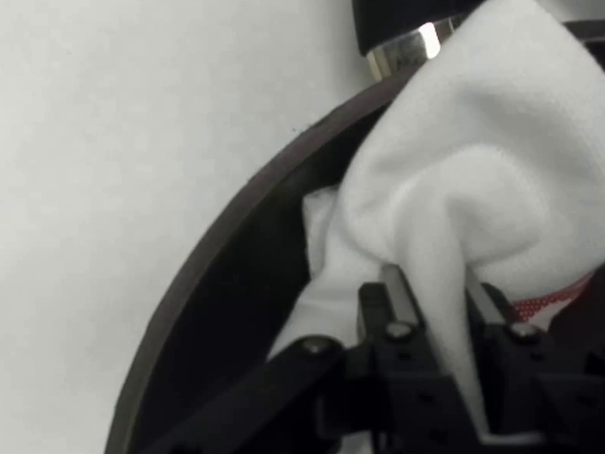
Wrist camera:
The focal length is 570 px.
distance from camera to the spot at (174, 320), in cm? The depth is 16 centimetres.
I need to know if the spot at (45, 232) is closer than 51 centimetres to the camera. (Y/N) Y.
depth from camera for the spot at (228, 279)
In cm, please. Estimated at 17 centimetres.
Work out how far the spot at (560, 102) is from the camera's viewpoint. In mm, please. That's 136 millimetres.
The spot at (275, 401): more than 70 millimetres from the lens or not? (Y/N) Y.
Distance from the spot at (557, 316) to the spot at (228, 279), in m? It comes to 0.13 metres.
